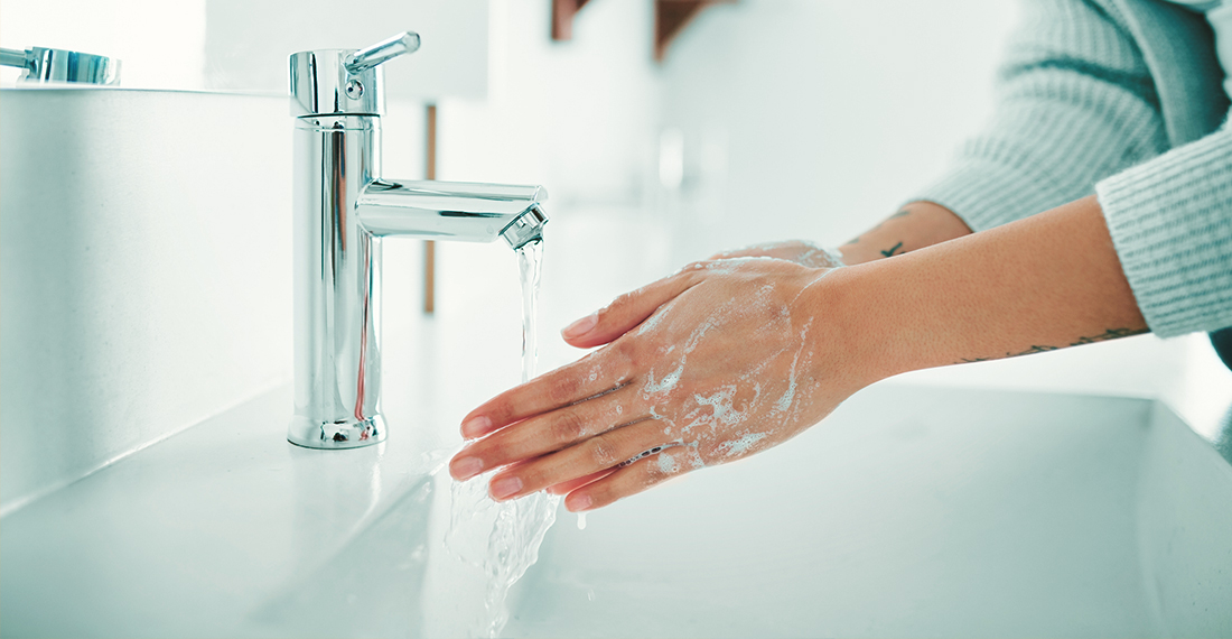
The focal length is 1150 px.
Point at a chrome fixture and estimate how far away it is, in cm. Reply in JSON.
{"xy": [357, 232], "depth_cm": 48.6}
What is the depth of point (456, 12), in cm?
64.6
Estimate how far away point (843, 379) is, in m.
0.474
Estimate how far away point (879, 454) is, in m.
0.654
